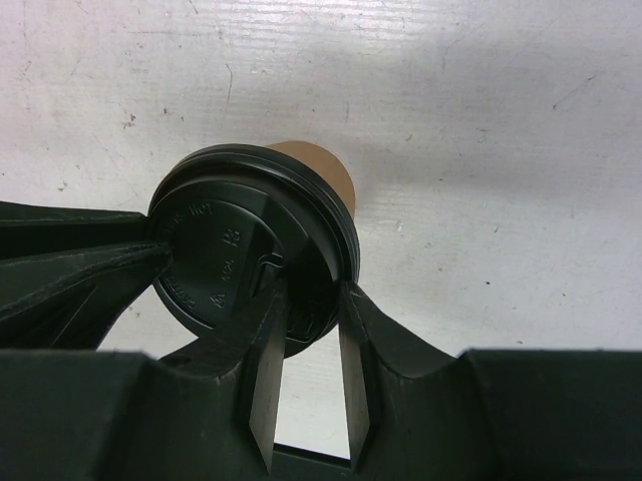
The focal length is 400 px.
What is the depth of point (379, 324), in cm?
9.8
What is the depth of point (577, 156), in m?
0.198
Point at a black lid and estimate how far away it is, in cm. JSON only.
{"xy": [246, 215], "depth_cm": 13.5}
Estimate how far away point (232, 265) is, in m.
0.146
